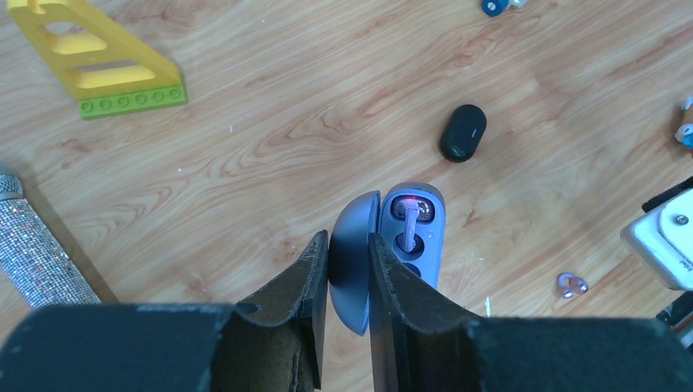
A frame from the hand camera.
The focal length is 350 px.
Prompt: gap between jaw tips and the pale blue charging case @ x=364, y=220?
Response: 1.8cm

